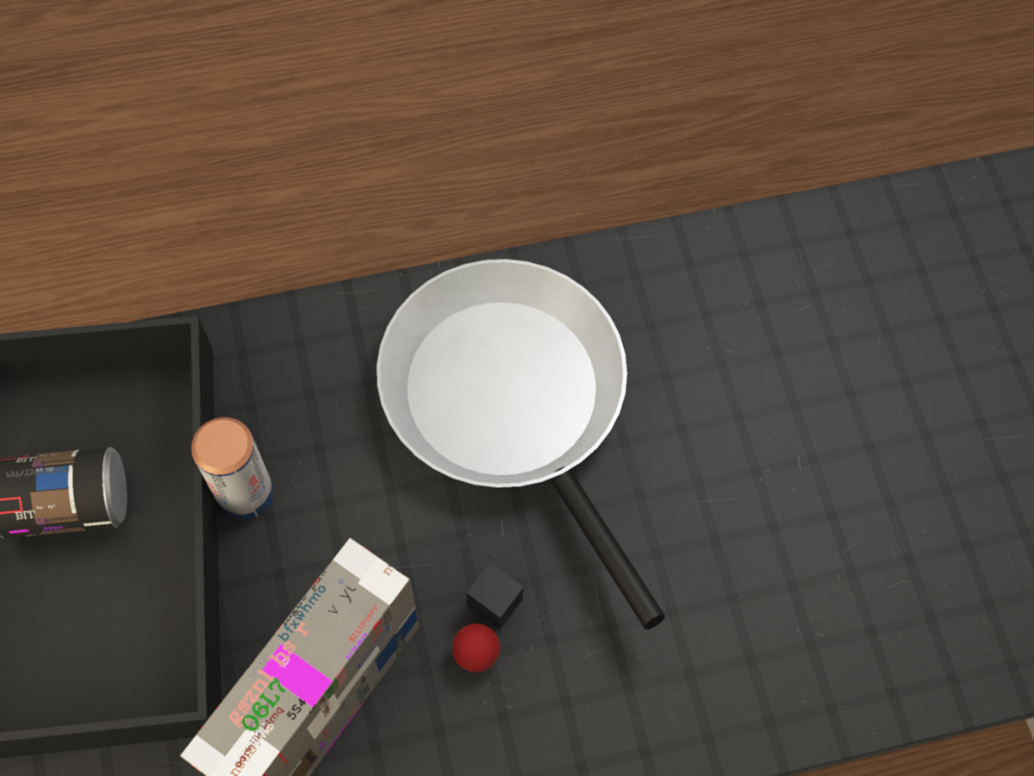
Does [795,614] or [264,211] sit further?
[264,211]

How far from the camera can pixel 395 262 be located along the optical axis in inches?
87.87

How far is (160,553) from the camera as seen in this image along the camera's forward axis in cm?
128.7

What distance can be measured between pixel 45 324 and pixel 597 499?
1205 mm

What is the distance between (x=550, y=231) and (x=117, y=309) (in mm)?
705

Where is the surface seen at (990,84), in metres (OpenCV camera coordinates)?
(0.823, -0.528, 2.394)

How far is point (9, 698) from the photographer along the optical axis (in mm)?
1231

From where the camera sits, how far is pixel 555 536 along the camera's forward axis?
1304 mm

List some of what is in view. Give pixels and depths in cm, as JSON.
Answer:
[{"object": "ball", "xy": [476, 647], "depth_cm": 121.7}]

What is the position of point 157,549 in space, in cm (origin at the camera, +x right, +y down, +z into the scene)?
(-33.6, 15.1, 128.9)

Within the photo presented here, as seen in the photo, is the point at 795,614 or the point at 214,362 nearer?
the point at 795,614

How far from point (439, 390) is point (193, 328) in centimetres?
24.3

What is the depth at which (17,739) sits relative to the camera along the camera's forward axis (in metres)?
1.147

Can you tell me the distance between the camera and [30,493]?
1233mm

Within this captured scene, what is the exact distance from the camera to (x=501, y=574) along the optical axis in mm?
1242

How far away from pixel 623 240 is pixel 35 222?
1.218m

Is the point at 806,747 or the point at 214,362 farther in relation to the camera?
the point at 214,362

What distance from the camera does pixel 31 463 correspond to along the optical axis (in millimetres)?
1247
